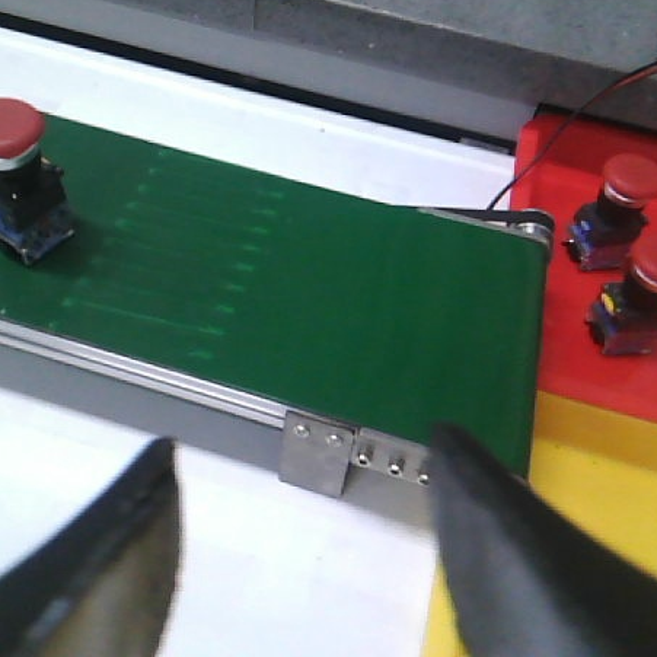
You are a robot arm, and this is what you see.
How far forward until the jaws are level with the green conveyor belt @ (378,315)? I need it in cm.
24.0 cm
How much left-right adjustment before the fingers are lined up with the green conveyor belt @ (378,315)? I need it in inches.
1.4 in to the right
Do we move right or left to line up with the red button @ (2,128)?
Left
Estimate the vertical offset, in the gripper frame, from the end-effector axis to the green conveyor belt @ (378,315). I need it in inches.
2.7 in down
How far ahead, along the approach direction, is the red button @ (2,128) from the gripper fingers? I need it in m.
0.229 m
